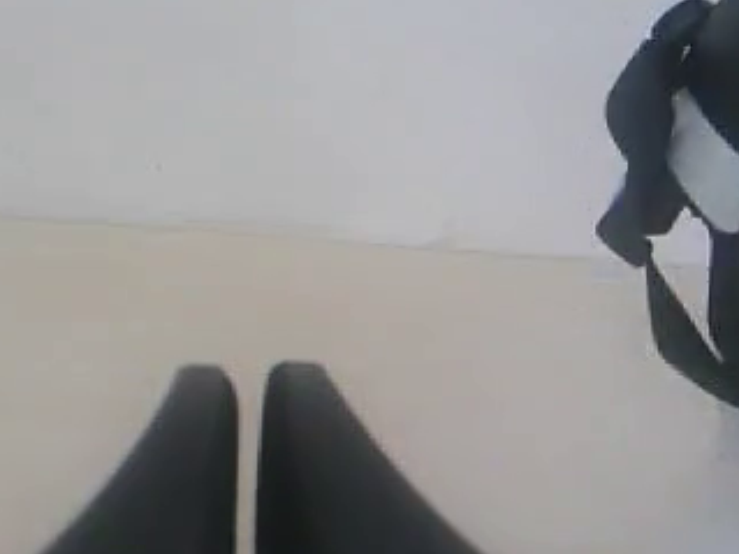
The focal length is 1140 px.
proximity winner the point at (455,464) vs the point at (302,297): The point at (455,464).
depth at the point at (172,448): 9.5 centimetres.
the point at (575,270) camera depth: 85.6 centimetres.
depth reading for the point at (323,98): 72.5 centimetres.
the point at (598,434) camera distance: 68.4 centimetres.
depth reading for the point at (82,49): 66.4 centimetres.
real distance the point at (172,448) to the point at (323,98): 64.3 centimetres.
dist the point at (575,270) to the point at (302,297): 23.1 centimetres.
